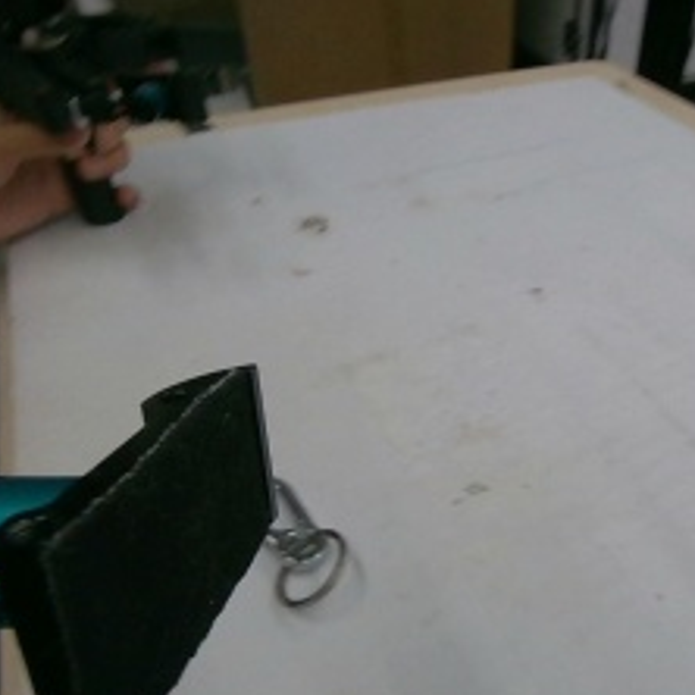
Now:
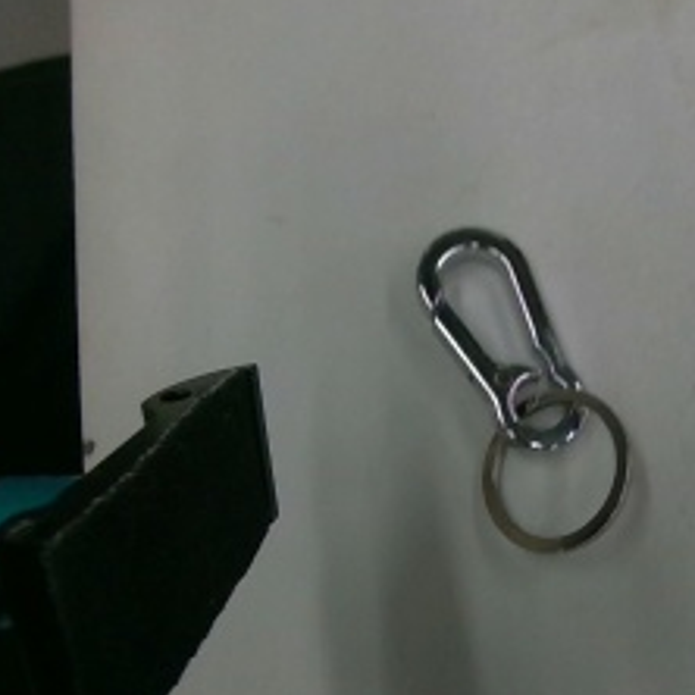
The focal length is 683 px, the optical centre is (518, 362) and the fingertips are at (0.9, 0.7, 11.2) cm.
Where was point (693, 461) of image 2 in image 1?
[387, 557]
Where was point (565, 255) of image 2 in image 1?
[310, 481]
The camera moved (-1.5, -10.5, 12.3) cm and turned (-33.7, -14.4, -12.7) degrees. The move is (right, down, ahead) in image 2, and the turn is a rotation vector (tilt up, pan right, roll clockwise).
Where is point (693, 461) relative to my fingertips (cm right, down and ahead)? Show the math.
Match in image 1: (387, 557)
Lens distortion: small
Corrected for the turn = (387, 557) rotated by (33.7, 14.4, 12.7) degrees = (570, 130)
Parallax in y = 130 - 461 = -331 px
Pixels from centre = 130 - 362 = -232 px
Depth = (focal length * move down - pixels from centre * move ahead) / parallax = (683 * (-10.5) - (-232) * 12.3) / (-331) = (-7171.5 - (-2853.6)) / (-331) = -4317.9 / (-331) = 13.0 cm
Right of the camera = (x - centre x) * depth / focal length = (693 - 518) * 13.0 / 683 = 3.3 cm
Down from the camera = (y - centre y) * depth / focal length = (461 - 362) * 13.0 / 683 = 1.9 cm
From the fingertips = (right, down, depth) - fingertips = (3.3, 1.9, 13.0) - (0.9, 0.7, 11.2) = (2.4, 1.2, 1.8) cm
Between the fingers? maybe
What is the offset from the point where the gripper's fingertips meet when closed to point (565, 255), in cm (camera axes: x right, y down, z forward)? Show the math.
Match in image 1: (310, 481)
Lens distortion: small
Corrected for the turn = (310, 481) rotated by (33.7, 14.4, 12.7) degrees = (506, 32)
Parallax in y = 32 - 255 = -223 px
Pixels from centre = 32 - 362 = -330 px
Depth = (focal length * move down - pixels from centre * move ahead) / parallax = (683 * (-10.5) - (-330) * 12.3) / (-223) = (-7171.5 - (-4059)) / (-223) = -3112.5 / (-223) = 14.0 cm
Right of the camera = (x - centre x) * depth / focal length = (565 - 518) * 14.0 / 683 = 1.0 cm
Down from the camera = (y - centre y) * depth / focal length = (255 - 362) * 14.0 / 683 = -2.2 cm
From the fingertips = (right, down, depth) - fingertips = (1.0, -2.2, 14.0) - (0.9, 0.7, 11.2) = (0.1, -2.9, 2.8) cm
Between the fingers? no
